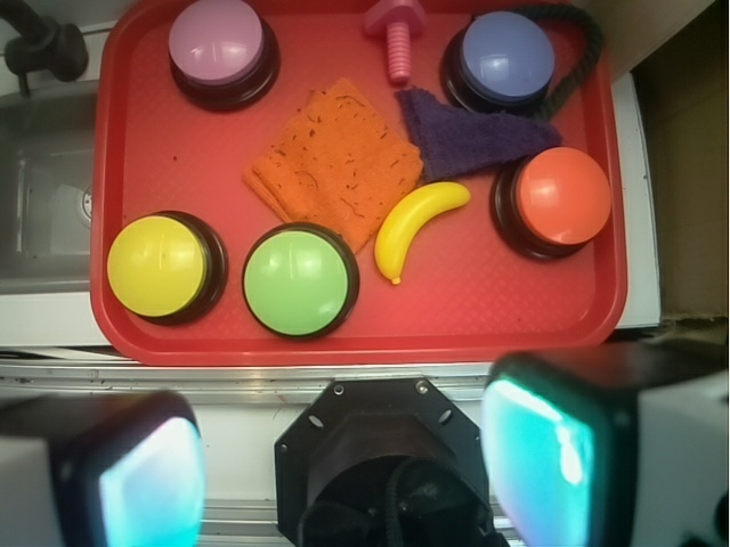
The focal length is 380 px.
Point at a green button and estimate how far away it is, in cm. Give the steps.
Position in the image: (299, 279)
Endpoints: (243, 280), (358, 280)
Span in the image = 358 − 243 = 115 px
Physical span ≈ 8.0 cm
Distance = focal length × physical span / span in the image = 380 × 8.0 / 115 = 26.4 cm
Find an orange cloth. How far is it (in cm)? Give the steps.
Position in the image: (337, 165)
Endpoints: (286, 125), (387, 216)
Span in the image = √((387 − 286)² + (216 − 125)²) = 136 px
Physical span ≈ 10.0 cm
Distance = focal length × physical span / span in the image = 380 × 10.0 / 136 = 27.9 cm
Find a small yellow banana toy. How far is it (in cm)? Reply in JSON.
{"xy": [416, 222], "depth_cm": 27.2}
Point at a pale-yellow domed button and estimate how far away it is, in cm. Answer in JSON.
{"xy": [157, 266], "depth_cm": 25.4}
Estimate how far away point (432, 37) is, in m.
0.300
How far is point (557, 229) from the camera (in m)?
0.259
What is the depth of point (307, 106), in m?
0.275
